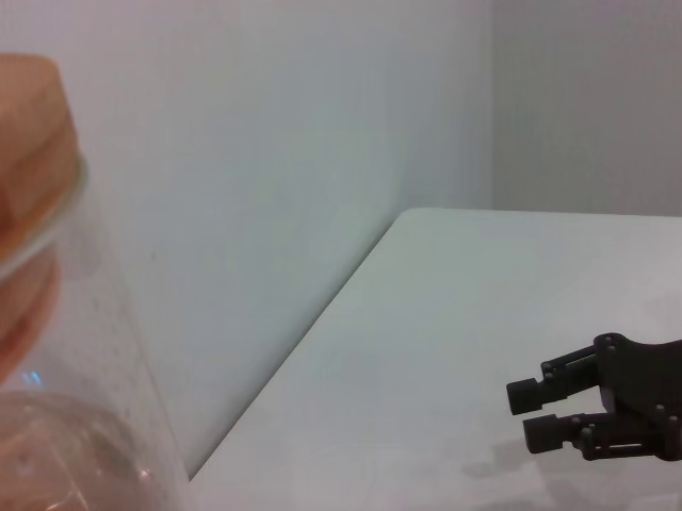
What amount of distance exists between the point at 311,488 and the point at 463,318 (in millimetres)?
226

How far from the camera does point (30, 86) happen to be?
0.315 m

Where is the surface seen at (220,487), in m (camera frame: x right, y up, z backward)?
(-0.078, -0.157, -0.449)

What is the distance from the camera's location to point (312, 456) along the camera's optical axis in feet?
1.526

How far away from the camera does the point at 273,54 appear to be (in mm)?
495

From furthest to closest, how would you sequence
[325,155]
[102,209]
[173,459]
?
[325,155]
[173,459]
[102,209]

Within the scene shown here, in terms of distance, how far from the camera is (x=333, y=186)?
617 mm

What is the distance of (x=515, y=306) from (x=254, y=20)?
33.9 cm

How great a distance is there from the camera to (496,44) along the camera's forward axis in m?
0.943

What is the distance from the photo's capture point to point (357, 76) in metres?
0.624

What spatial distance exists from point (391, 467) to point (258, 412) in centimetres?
11.9

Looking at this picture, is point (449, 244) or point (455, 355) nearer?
point (455, 355)

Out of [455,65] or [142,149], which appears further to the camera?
[455,65]

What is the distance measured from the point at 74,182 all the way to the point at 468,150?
2.355ft

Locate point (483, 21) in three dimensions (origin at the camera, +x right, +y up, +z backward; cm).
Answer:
(21.2, 33.7, -92.8)

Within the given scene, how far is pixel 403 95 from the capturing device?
0.727m

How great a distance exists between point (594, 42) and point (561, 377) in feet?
2.165

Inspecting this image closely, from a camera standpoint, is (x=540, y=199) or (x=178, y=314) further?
(x=540, y=199)

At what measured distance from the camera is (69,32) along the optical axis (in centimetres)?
32.9

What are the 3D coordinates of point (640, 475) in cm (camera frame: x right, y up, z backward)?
(19.7, -14.0, -42.1)

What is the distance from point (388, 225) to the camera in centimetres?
75.9

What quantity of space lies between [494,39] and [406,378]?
0.608 meters

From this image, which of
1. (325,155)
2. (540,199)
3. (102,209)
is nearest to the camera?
(102,209)
